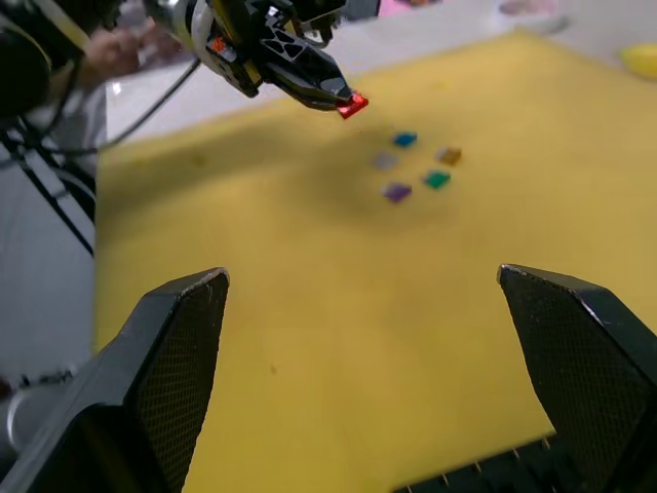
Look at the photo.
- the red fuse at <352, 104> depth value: 262 millimeters
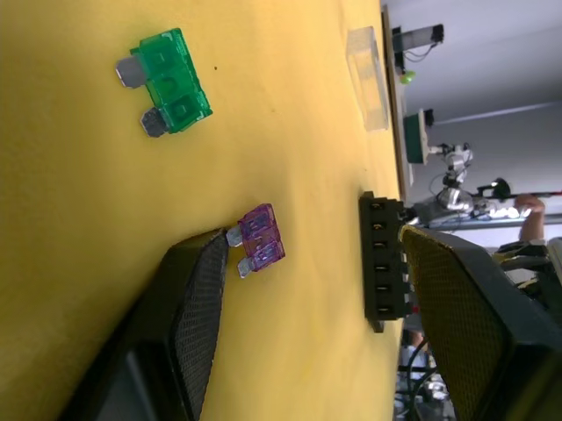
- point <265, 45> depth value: 125 millimeters
